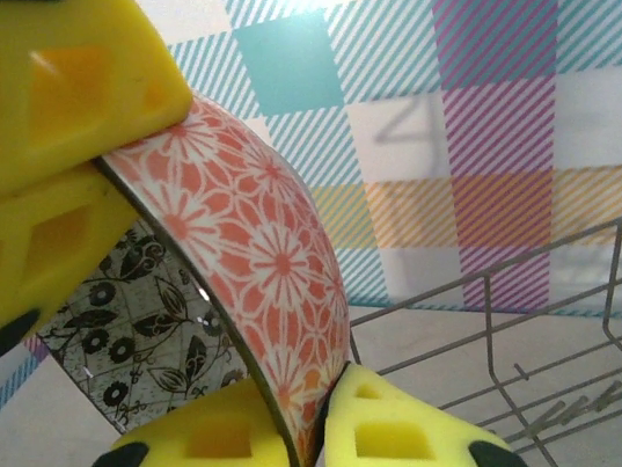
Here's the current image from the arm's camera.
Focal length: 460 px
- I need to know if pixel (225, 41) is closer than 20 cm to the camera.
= nope
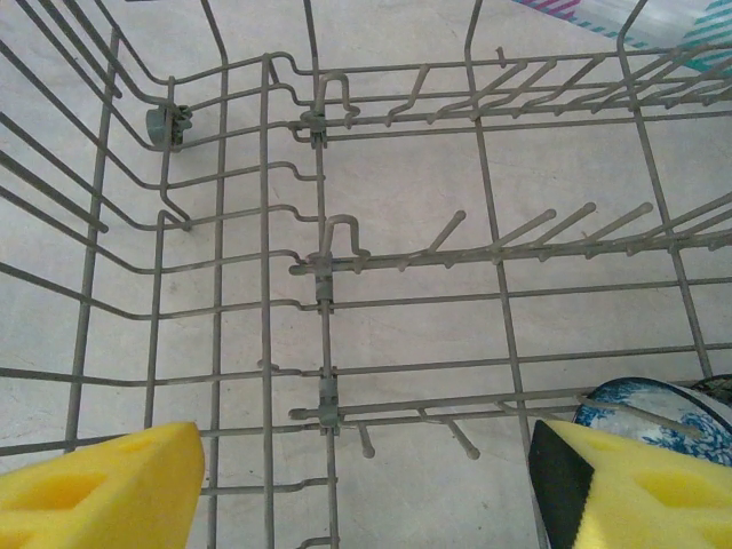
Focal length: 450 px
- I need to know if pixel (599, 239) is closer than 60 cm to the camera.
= yep
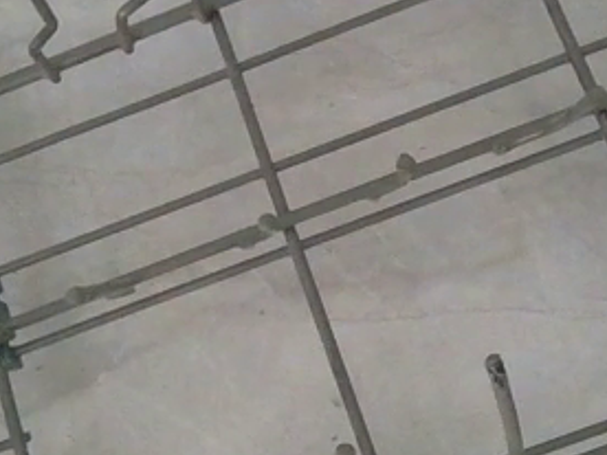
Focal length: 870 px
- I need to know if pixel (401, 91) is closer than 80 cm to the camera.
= yep
